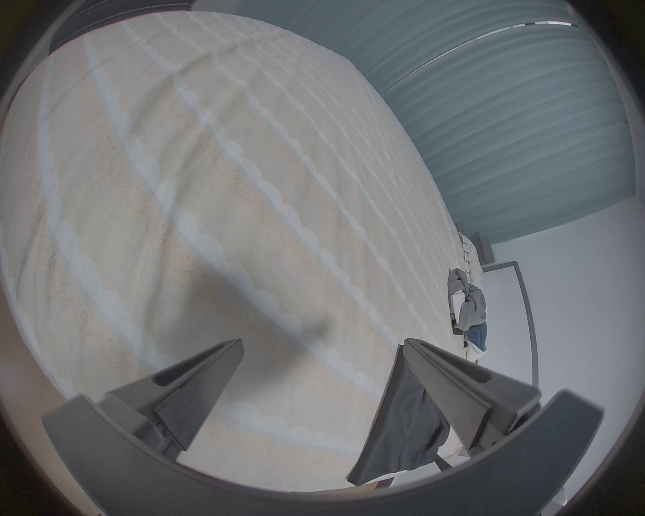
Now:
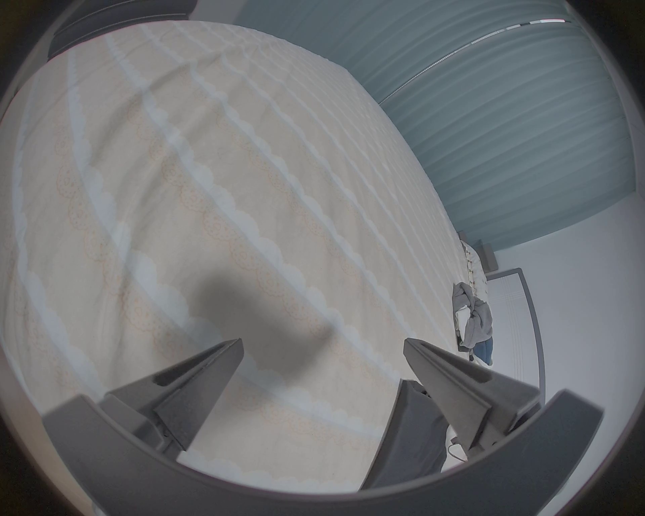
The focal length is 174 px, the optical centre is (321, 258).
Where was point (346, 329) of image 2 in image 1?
[352, 288]
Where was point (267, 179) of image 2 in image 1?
[286, 157]
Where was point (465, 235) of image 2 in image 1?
[462, 227]
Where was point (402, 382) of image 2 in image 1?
[400, 347]
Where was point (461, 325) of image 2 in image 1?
[456, 308]
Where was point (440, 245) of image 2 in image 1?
[437, 232]
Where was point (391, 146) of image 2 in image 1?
[392, 136]
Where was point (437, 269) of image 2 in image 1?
[433, 253]
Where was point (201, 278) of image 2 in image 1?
[235, 231]
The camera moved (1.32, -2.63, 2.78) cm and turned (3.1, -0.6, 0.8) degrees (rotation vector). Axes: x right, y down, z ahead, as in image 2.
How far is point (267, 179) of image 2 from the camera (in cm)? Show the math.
Match in image 1: (286, 157)
Lens distortion: too large to triangulate
Estimated depth ≈ 15.6 cm
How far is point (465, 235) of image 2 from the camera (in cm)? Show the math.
Match in image 1: (462, 227)
Lens distortion: too large to triangulate
Estimated depth ≈ 137.7 cm
